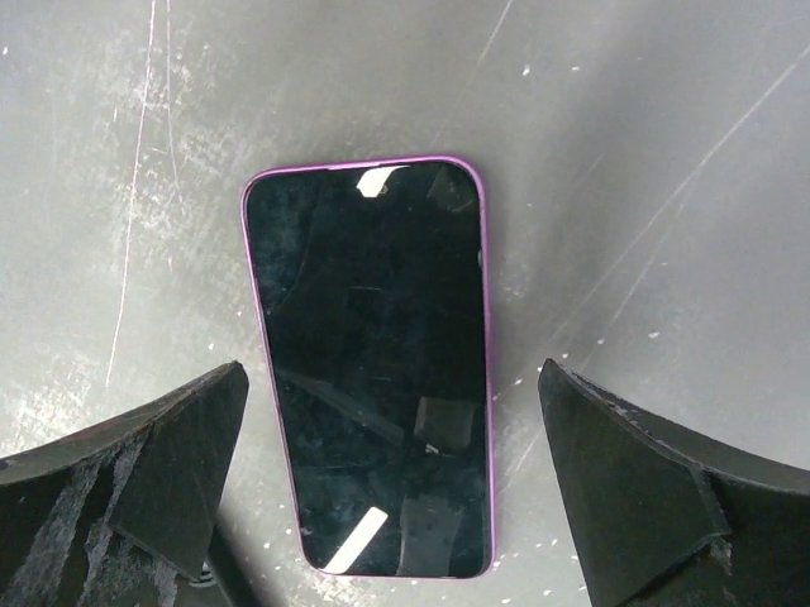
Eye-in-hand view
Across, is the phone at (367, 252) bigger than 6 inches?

no

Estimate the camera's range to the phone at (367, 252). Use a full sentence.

The camera is separated from the phone at (367, 252) by 5.8 inches.

